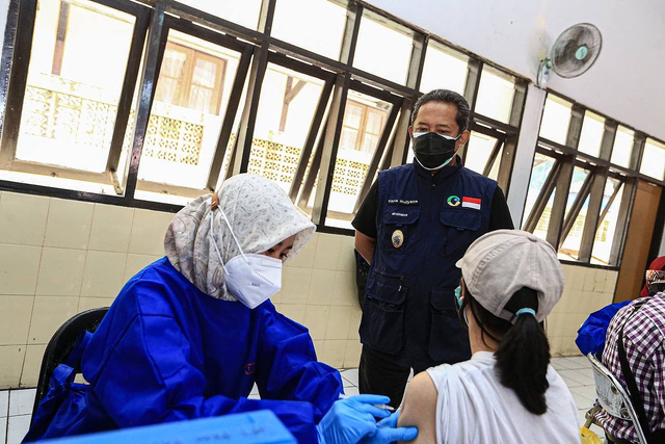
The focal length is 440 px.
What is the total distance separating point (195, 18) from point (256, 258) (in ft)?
6.83

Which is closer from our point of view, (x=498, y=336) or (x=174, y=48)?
(x=498, y=336)

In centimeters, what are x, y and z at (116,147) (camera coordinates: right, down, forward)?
(-140, -48, 286)

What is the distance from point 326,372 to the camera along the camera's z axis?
1.19 metres

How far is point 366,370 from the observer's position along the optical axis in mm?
1690

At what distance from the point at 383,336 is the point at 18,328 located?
194cm

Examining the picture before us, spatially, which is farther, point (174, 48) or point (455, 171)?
point (174, 48)

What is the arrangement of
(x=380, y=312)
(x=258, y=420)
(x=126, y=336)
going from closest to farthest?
(x=258, y=420)
(x=126, y=336)
(x=380, y=312)

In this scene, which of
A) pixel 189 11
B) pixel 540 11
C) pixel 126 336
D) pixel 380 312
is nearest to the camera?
pixel 126 336

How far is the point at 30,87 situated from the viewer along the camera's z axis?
8.32 feet

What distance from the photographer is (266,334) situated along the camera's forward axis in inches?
47.8

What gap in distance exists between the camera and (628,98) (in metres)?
5.00

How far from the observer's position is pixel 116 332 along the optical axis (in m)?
0.88

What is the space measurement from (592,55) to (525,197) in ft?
4.30

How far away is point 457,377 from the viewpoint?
848 mm

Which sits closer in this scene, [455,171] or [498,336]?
[498,336]

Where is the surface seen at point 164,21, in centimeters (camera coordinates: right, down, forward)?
(-104, -124, 273)

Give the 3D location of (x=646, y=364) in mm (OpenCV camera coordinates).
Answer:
(1100, 498, 1547)

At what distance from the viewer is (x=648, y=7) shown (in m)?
5.04

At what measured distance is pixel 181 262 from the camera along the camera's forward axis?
1041 mm

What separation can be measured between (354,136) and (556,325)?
305 centimetres

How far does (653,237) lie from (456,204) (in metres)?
5.62

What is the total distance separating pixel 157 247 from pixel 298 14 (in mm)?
1841
